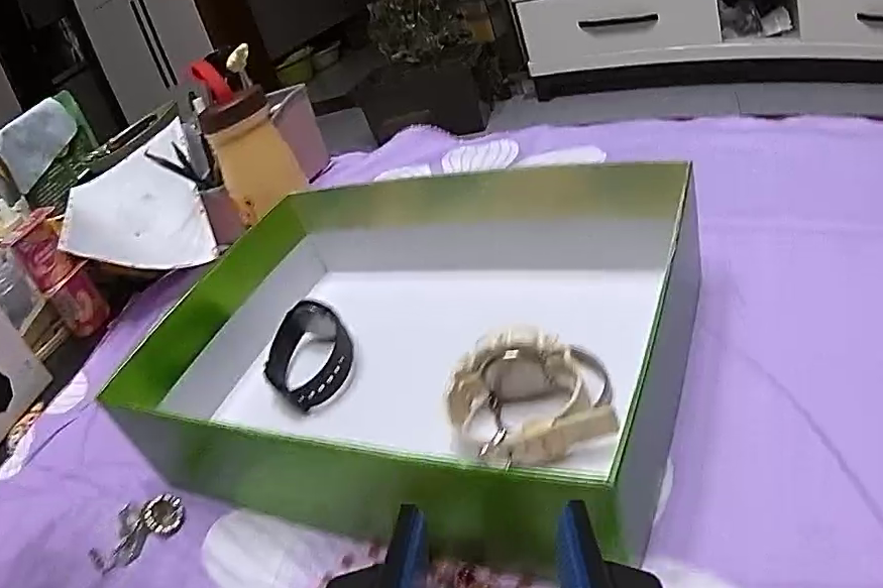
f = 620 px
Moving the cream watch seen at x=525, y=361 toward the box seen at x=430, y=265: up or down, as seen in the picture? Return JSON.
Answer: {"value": "up"}
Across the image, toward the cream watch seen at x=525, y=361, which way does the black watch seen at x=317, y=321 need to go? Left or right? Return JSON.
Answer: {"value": "right"}
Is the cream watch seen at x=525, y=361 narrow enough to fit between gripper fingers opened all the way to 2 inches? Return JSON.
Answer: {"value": false}
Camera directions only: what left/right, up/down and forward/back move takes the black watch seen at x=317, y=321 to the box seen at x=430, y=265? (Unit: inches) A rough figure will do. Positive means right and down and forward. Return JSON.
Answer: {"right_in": 3, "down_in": -2, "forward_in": 2}
